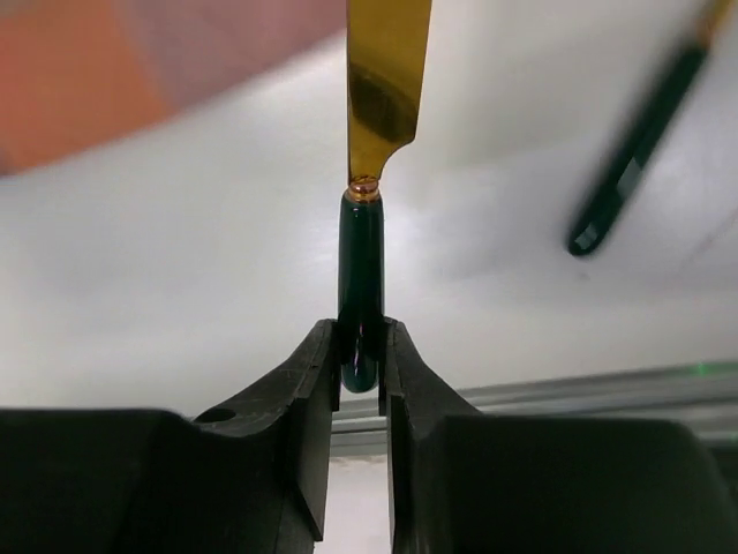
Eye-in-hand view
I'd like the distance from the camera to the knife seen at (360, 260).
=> 12.3 cm.
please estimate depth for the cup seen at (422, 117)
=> I can't tell, because I don't see any cup.
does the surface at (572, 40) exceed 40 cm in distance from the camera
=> Nope.
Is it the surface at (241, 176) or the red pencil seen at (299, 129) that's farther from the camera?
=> There isn't a red pencil in this view.
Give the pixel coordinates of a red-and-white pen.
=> This image doesn't seem to have a red-and-white pen in it.
